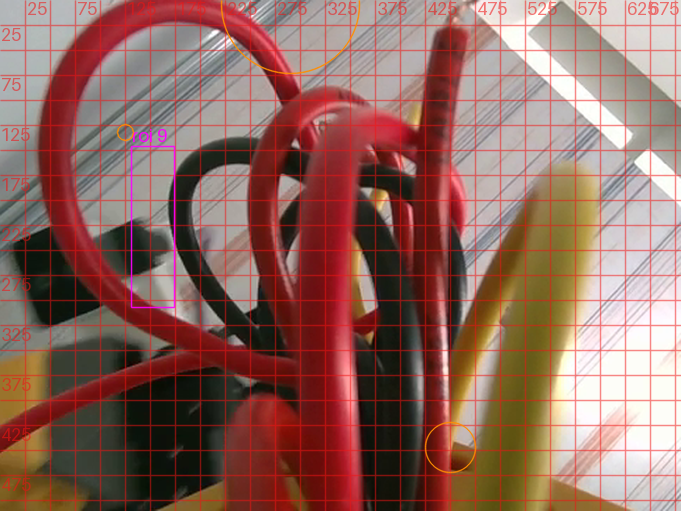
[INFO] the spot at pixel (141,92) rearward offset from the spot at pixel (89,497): 608 mm
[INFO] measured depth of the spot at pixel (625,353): 725 mm
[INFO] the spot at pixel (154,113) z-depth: 806 mm
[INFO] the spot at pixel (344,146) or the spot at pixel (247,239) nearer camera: the spot at pixel (344,146)
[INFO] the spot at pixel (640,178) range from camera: 773 mm
